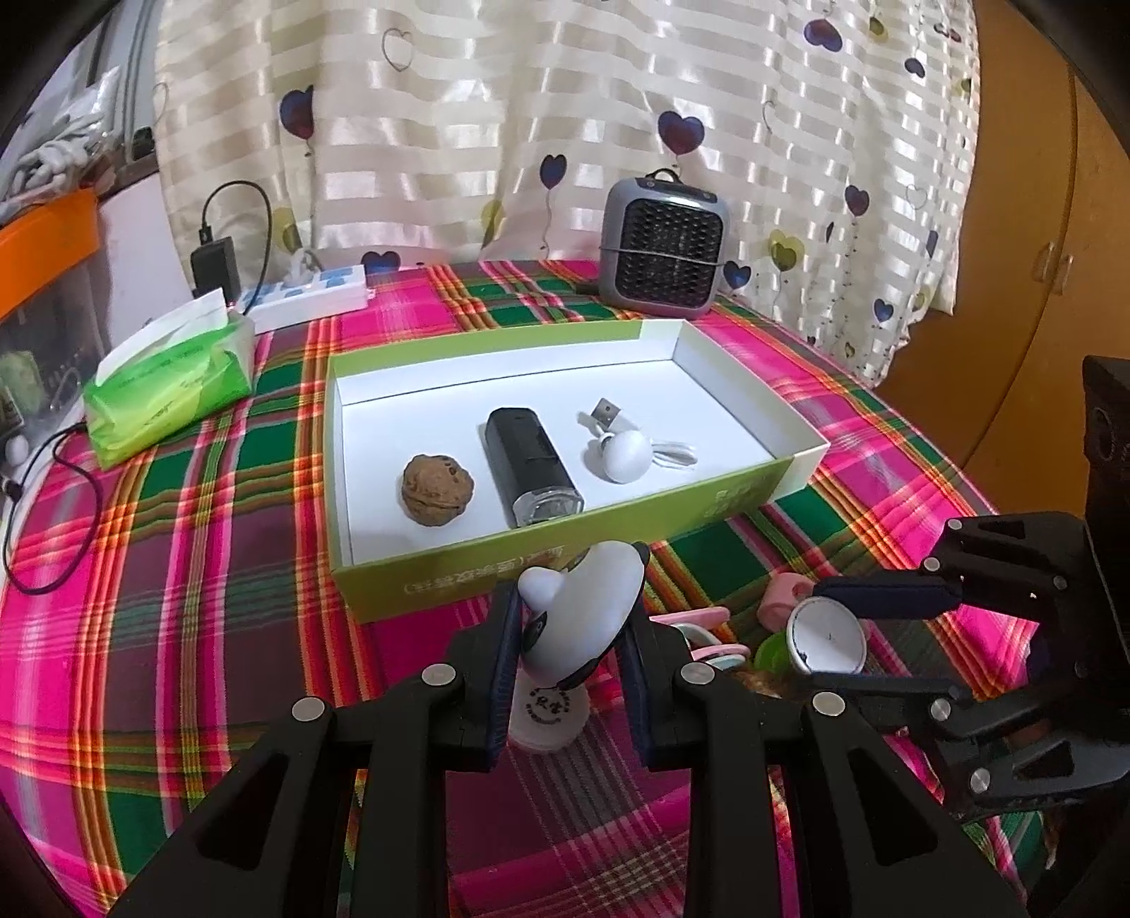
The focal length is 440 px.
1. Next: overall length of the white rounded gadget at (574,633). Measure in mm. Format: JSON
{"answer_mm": 43}
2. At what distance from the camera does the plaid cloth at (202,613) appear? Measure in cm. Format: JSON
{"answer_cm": 12.8}
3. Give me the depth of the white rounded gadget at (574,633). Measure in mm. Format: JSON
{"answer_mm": 95}
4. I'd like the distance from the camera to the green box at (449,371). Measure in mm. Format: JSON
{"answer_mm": 247}
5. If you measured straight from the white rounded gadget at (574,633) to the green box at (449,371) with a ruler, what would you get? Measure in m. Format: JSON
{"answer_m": 0.196}
